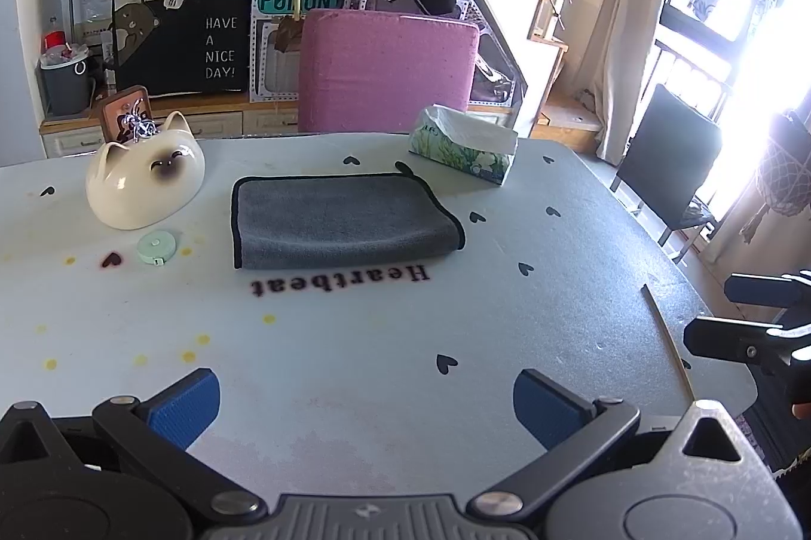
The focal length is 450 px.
Which half of the photo could you skip when looking for the cream cat-shaped dish @ (144, 186), left or right?
right

Does a leftward nudge carry the cream cat-shaped dish @ (144, 186) away from the centre or toward the centre of the image?
away from the centre

